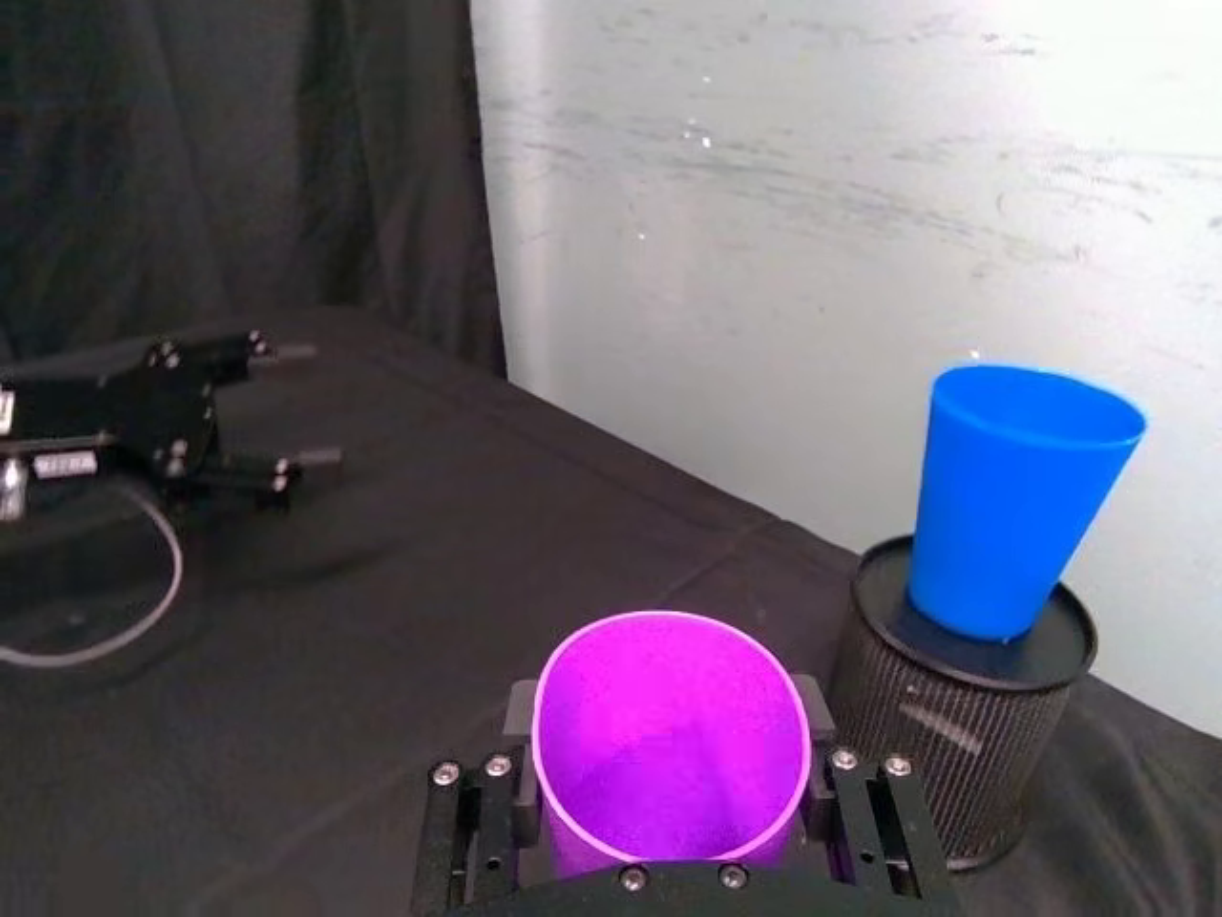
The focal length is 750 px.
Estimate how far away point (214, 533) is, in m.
0.457
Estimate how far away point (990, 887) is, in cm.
28.0
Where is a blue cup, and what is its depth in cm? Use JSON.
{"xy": [1028, 447], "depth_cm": 21.7}
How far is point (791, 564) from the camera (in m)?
0.451
